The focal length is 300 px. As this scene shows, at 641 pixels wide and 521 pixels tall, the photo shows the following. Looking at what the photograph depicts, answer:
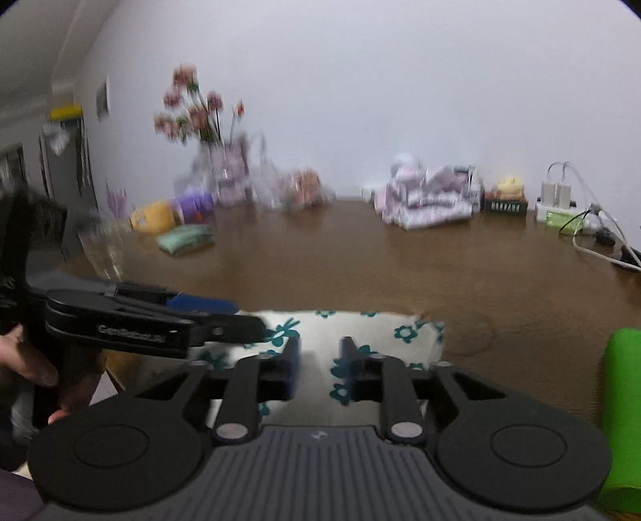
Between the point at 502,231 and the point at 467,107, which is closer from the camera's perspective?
the point at 502,231

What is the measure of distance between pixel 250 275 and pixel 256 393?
1.181ft

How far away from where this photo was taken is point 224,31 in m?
0.91

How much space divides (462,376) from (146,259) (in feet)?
2.16

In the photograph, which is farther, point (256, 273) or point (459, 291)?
point (256, 273)

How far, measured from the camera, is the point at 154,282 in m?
0.45

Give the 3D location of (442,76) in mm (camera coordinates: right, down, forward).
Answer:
(318, -525, 623)

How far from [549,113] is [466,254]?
1.701 feet

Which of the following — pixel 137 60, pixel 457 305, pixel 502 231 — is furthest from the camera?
pixel 137 60

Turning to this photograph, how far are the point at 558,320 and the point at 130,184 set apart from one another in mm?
2445

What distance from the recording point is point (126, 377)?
0.23m

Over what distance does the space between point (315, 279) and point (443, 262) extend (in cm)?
17.7

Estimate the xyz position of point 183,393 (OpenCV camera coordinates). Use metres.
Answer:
(-0.037, 0.031, 0.067)

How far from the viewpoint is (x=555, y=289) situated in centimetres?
28.0

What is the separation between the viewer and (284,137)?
3.250 ft

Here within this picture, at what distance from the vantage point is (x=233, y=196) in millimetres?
1086

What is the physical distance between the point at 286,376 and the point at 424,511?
0.06 metres

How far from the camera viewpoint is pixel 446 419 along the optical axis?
65 millimetres

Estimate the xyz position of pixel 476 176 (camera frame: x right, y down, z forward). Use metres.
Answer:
(0.370, -0.235, 0.627)

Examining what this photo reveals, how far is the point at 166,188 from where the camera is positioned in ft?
5.09

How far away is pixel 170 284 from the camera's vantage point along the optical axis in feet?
1.40

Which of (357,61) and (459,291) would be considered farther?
(357,61)

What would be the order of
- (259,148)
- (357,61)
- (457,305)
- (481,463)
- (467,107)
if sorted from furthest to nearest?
(259,148) > (357,61) > (467,107) > (457,305) > (481,463)
